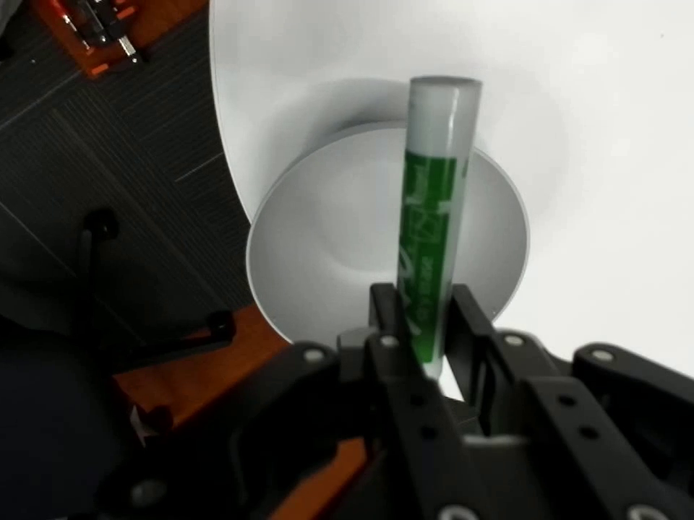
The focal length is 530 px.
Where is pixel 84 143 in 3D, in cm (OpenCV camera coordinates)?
(-56.8, -25.3, 112.4)

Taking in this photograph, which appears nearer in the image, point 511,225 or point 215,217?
point 511,225

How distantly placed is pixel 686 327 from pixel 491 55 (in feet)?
0.974

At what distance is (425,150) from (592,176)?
296mm

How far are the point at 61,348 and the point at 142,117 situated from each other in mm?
516

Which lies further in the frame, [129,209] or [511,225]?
[129,209]

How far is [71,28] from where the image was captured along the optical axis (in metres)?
0.964

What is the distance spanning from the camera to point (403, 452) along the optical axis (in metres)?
0.084

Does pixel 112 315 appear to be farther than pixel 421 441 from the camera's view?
Yes

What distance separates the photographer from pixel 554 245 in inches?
16.10

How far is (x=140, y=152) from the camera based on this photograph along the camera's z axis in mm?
1143

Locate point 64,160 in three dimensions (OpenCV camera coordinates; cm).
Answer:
(-62.2, -21.9, 114.1)

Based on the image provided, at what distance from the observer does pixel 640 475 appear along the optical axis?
0.257 ft

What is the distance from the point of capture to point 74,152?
1.132 meters

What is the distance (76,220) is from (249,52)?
1.069m

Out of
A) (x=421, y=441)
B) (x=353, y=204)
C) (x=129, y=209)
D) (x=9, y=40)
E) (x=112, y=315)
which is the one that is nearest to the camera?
(x=421, y=441)

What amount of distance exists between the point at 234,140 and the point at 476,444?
29.4 centimetres

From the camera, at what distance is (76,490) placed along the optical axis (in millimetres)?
1018

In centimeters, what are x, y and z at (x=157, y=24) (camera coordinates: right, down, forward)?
(-36.5, -45.5, 100.7)

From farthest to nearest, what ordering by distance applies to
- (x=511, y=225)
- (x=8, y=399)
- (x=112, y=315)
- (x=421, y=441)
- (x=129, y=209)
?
1. (x=112, y=315)
2. (x=129, y=209)
3. (x=8, y=399)
4. (x=511, y=225)
5. (x=421, y=441)

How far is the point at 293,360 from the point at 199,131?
1.097m

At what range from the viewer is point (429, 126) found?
124 millimetres

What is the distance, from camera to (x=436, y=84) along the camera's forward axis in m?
0.120
